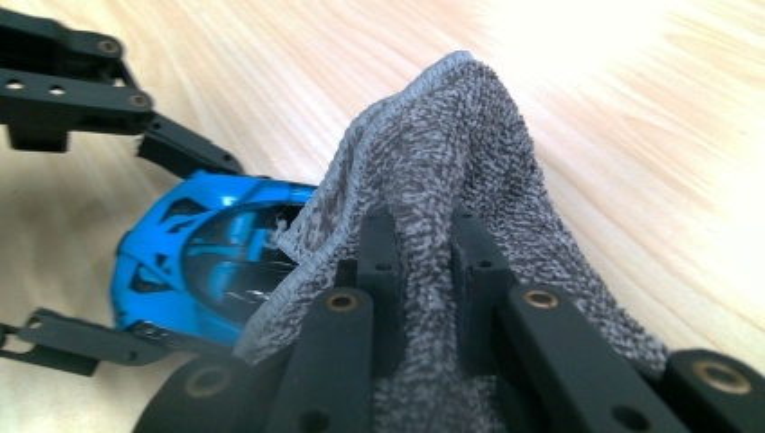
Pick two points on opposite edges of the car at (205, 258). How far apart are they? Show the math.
Real size ≈ 6.2 cm
Endpoints: (183, 347), (227, 176)
Size in the image = √((227 − 183)² + (347 − 176)²) = 177 px
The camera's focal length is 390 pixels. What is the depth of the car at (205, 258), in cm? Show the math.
Distance from the camera = focal length × real size / size in the image = 390 × 6.2 / 177 = 13.7 cm
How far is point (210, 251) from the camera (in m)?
0.135
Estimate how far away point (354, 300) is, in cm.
6.3
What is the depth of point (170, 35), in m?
0.232
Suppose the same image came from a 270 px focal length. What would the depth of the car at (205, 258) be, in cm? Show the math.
Distance from the camera = focal length × real size / size in the image = 270 × 6.2 / 177 = 9.5 cm
